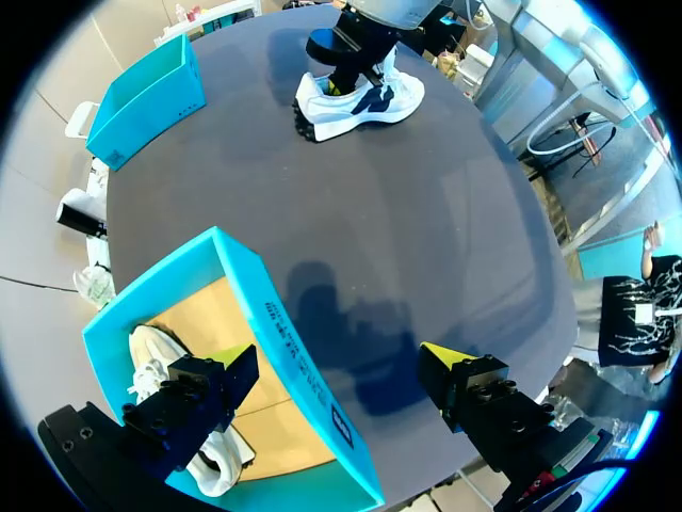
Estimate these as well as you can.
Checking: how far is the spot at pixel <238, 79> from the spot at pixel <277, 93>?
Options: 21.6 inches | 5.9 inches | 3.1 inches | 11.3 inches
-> 5.9 inches
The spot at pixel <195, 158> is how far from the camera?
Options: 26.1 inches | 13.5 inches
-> 13.5 inches
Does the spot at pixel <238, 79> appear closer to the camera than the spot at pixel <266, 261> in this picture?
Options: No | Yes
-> No
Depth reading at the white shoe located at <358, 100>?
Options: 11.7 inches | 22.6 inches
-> 11.7 inches
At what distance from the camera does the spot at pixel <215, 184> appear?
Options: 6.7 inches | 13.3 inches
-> 13.3 inches
